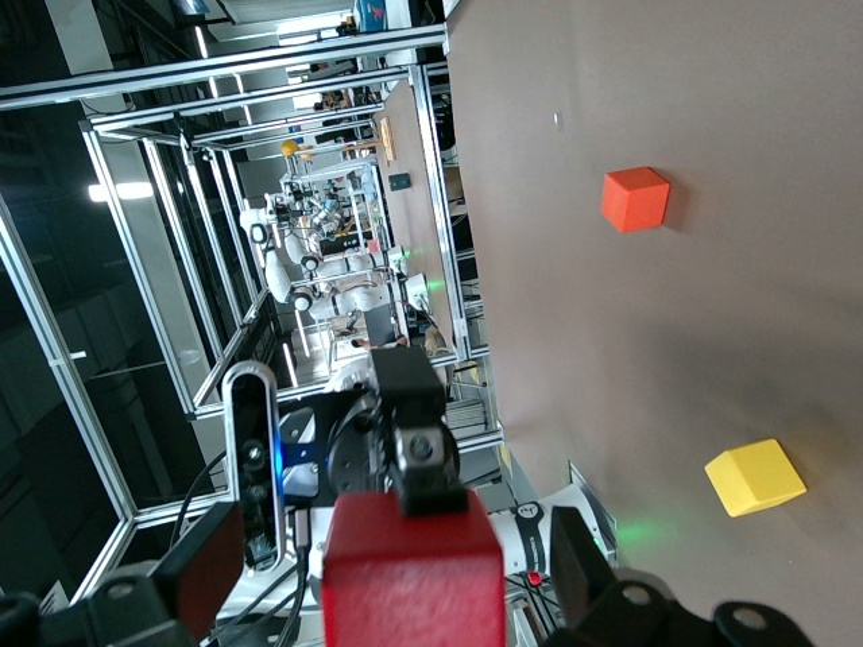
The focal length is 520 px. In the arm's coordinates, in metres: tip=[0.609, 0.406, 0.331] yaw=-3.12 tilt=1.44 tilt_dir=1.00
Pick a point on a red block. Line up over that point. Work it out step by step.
Red block: at (411, 573)
Going straight down, the gripper lands at: (400, 515)
Offset right in the image ≈ 0.017 m
Offset up in the image ≈ 0.007 m, after correcting for the viewing angle (in raw pixels, the point is below the landing spot)
Image right, in the arm's axes = (cos(yaw), sin(yaw)) = (cos(-3.12), sin(-3.12)) = (-1.000, -0.022)
Image up, in the arm's axes = (-sin(yaw), cos(yaw)) = (0.022, -1.000)
Move = offset right × image right + offset up × image up = 0.017 × (-1.000, -0.022) + 0.007 × (0.022, -1.000) = (-0.017, -0.007) m
New position = tip + move = (0.609, 0.406) + (-0.017, -0.007) = (0.592, 0.399) m
Distance to move = √((-0.017)² + (-0.007)²) = 0.018 m
Lined up before moving (within 0.02 m)? 0.018 < 0.02, so yes
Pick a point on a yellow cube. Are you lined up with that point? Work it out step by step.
Yellow cube: at (755, 475)
Going straight down, the gripper lands at: (400, 515)
Offset right in the image ≈ 0.002 m
Offset up in the image ≈ -0.283 m, after correcting for the viewing angle (in raw pixels, the point is above the landing spot)
Image right, in the arm's axes = (cos(yaw), sin(yaw)) = (cos(-3.12), sin(-3.12)) = (-1.000, -0.022)
Image up, in the arm's axes = (-sin(yaw), cos(yaw)) = (0.022, -1.000)
Move = offset right × image right + offset up × image up = 0.002 × (-1.000, -0.022) + (-0.283) × (0.022, -1.000) = (-0.008, 0.283) m
New position = tip + move = (0.609, 0.406) + (-0.008, 0.283) = (0.601, 0.689) m
Distance to move = √((-0.008)² + 0.283²) = 0.283 m
Lined up (within 0.02 m)? 0.283 ≥ 0.02, so no
